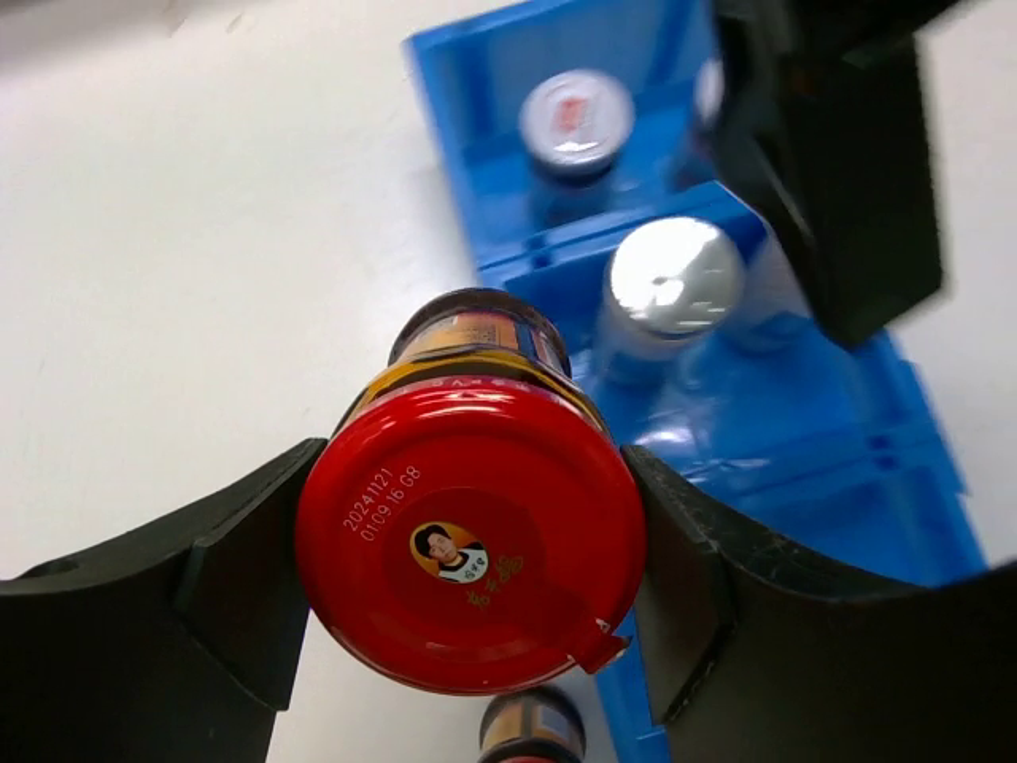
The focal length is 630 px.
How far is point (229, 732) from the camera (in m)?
0.095
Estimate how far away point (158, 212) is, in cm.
47.8
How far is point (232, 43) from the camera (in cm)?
49.7
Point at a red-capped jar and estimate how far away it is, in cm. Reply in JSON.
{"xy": [471, 531], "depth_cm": 10.9}
